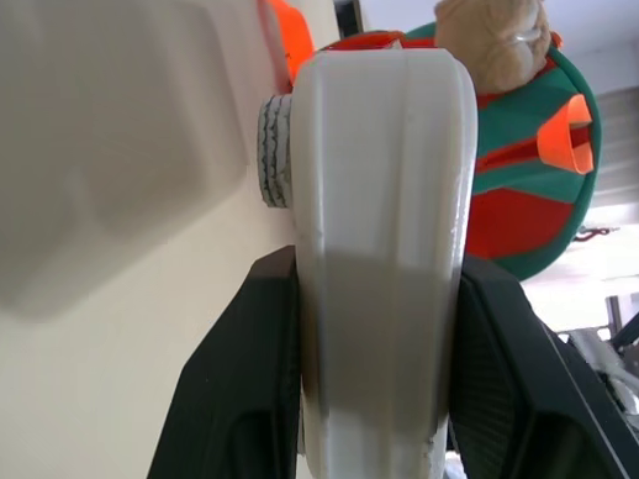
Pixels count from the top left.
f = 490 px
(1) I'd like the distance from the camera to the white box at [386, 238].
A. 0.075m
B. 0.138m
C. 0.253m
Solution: A.
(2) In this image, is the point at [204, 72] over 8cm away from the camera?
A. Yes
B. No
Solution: A.
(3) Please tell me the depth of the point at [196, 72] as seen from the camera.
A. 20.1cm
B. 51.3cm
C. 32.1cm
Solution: A.
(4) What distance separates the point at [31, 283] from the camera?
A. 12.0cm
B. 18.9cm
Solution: A.
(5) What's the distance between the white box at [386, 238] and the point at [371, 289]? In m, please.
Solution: 0.008m
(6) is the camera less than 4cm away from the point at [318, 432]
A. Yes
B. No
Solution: B.
